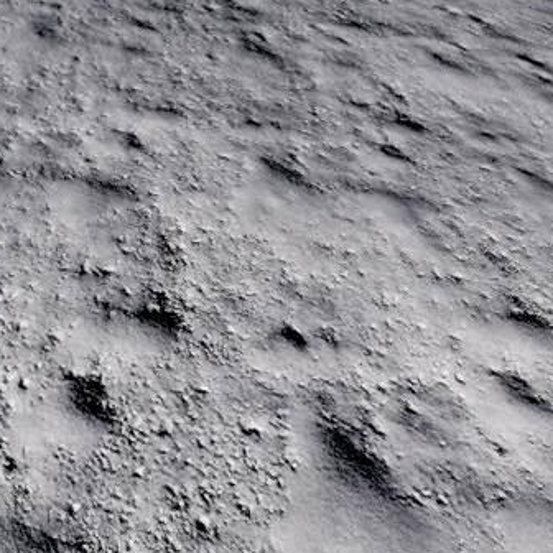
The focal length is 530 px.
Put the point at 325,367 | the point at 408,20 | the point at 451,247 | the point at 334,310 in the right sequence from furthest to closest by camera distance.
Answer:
the point at 408,20
the point at 451,247
the point at 334,310
the point at 325,367

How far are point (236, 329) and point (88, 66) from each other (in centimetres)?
599

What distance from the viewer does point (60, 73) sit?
8359 millimetres

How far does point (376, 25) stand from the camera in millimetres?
11762

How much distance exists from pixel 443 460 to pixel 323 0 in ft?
36.9

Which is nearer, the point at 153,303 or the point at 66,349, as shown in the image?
the point at 66,349

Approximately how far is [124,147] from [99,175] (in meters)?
0.74

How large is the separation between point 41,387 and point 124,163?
344 centimetres

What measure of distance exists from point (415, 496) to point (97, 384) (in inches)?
111

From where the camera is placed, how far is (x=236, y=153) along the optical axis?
7.63 m

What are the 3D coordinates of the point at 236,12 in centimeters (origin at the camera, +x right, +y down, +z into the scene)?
(-92, -598, 1111)

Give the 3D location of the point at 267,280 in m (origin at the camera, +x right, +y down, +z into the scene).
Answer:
(-0.12, 0.01, 6.04)

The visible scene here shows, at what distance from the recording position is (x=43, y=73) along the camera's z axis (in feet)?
27.1

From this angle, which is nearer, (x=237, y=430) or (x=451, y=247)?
(x=237, y=430)

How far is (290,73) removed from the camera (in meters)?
9.57

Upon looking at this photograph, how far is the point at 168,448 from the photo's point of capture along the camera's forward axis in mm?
4567

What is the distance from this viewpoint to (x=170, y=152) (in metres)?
7.39

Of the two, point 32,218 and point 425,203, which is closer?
point 32,218

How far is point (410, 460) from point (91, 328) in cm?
315

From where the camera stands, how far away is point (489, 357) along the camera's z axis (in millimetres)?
5832

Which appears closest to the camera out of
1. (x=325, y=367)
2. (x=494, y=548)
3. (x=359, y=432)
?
(x=494, y=548)

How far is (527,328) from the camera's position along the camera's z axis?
622 centimetres

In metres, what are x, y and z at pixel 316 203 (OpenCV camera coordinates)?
(0.53, -1.02, 7.13)
